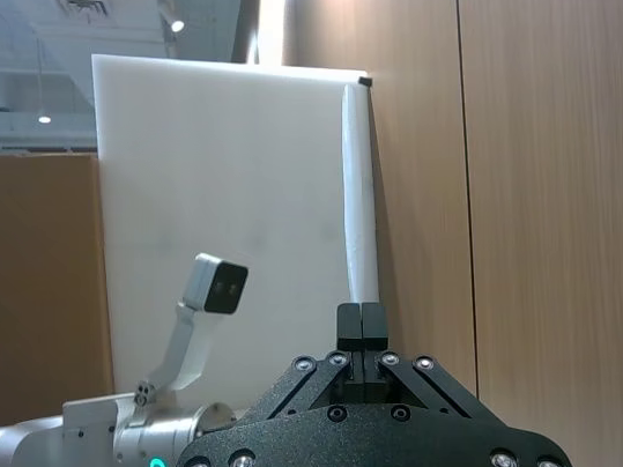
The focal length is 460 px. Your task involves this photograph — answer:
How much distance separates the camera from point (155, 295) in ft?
2.73

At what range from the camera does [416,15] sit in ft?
2.38

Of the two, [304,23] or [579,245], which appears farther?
[304,23]

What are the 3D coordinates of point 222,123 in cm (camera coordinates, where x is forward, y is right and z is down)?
(86.4, -16.6, -20.6)

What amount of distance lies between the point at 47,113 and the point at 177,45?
123.8 cm

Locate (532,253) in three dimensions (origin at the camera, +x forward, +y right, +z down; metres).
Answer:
(0.505, 0.252, 0.023)

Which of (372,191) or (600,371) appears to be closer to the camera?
(600,371)

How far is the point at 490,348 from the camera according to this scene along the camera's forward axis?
1.940 feet

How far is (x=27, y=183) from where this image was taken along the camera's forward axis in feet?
2.54

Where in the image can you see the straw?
[361, 204]

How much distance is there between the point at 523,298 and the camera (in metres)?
0.52

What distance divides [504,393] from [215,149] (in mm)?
633

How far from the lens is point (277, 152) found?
2.910 feet

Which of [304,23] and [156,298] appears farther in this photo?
[304,23]

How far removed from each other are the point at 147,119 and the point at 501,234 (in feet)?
2.08

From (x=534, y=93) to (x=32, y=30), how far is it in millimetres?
3689

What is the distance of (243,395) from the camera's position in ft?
2.85

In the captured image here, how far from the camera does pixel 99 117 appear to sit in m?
0.82
